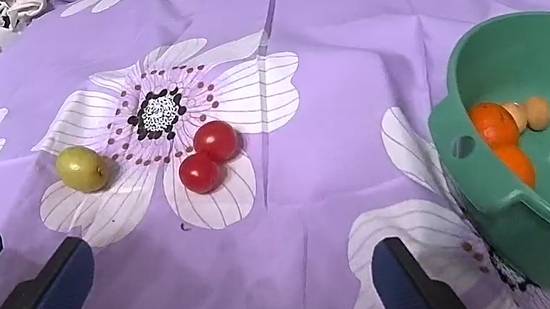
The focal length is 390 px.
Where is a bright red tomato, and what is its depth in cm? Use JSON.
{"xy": [216, 139], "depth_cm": 27.4}
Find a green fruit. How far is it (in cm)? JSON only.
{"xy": [79, 167], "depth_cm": 27.8}
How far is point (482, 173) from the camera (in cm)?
13.9
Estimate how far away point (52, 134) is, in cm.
31.3
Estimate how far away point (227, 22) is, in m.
0.434
